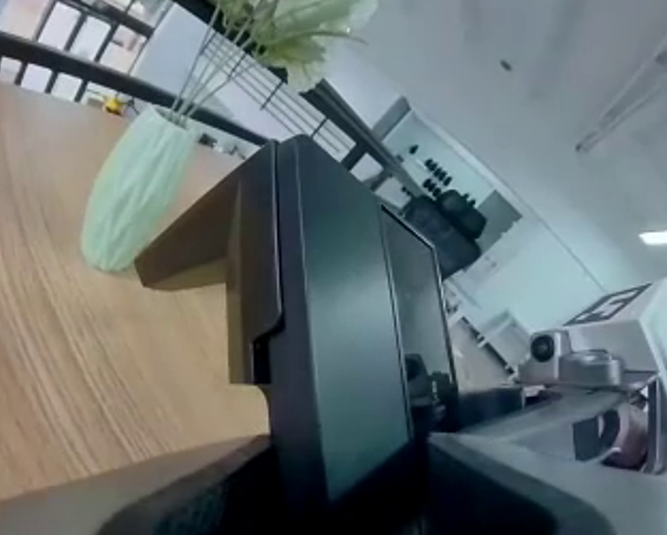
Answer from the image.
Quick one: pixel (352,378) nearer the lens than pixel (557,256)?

Yep

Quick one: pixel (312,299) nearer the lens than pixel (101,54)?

Yep

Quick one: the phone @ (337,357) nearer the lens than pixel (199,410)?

Yep

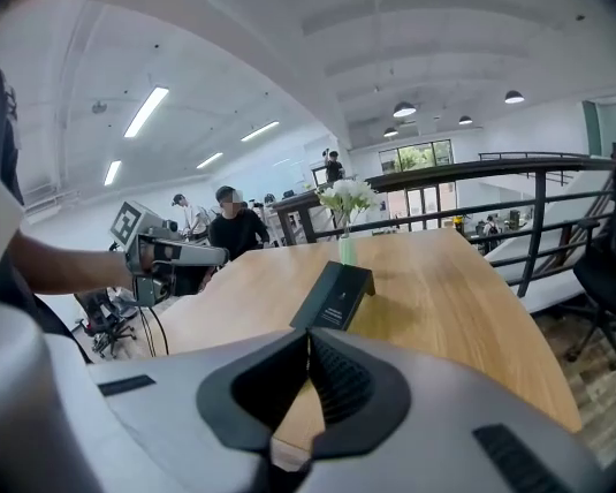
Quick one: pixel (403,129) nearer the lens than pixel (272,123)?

Nope

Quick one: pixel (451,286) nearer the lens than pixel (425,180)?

Yep

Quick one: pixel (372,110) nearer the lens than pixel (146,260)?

Nope

